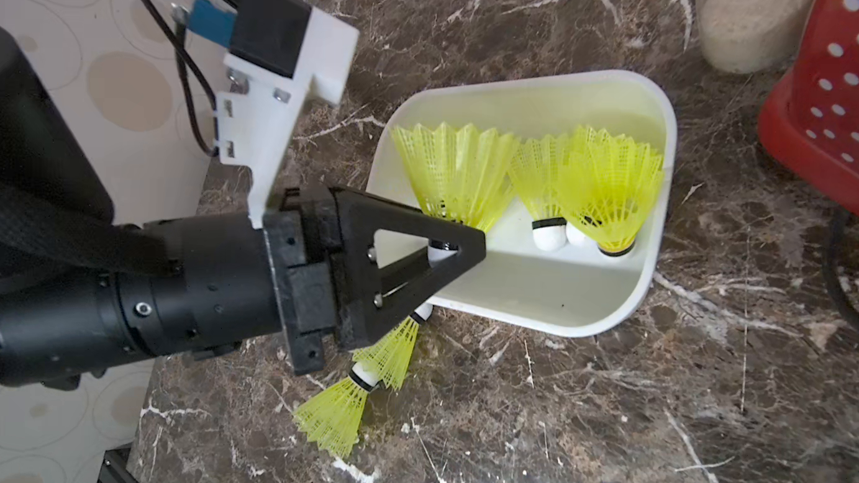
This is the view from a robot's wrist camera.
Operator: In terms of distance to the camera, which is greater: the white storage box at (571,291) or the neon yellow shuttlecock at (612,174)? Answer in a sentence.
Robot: From the camera's viewpoint, the farther of the white storage box at (571,291) and the neon yellow shuttlecock at (612,174) is the white storage box.
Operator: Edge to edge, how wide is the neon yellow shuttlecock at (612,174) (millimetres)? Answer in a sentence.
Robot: The breadth of the neon yellow shuttlecock at (612,174) is about 63 millimetres.
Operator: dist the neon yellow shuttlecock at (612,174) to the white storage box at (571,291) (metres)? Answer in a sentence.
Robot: From the neon yellow shuttlecock at (612,174) to the white storage box at (571,291) it is 0.091 metres.
